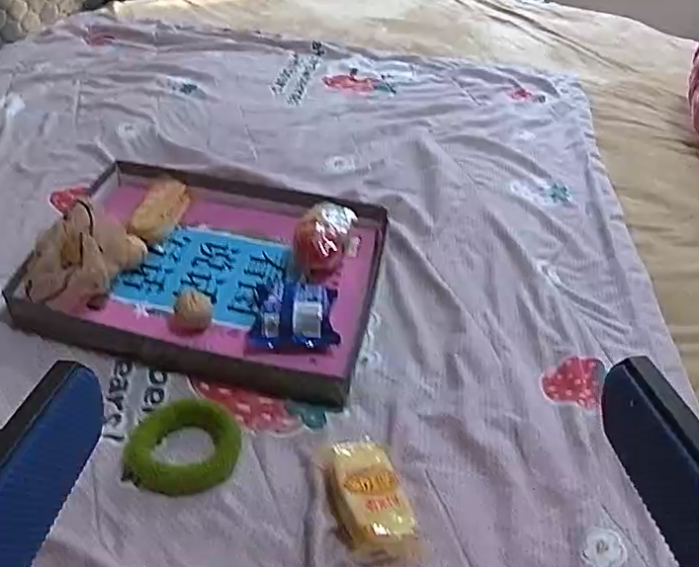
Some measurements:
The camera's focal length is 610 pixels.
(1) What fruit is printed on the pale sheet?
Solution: Red strawberries
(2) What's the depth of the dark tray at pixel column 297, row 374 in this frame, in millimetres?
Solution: 442 mm.
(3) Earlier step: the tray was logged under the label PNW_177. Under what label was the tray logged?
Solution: The tray was logged under the label PNW_177.
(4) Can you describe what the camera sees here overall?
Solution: A shallow tray with dark edges sits on a pale pinkish bedsheet, holding several small items such as a blue packet and a round red item in clear wrapping. In front of the tray lie a fuzzy green ring and a yellow wrapped snack. Two dark blue gripper fingers reach in from the lower left and lower right.
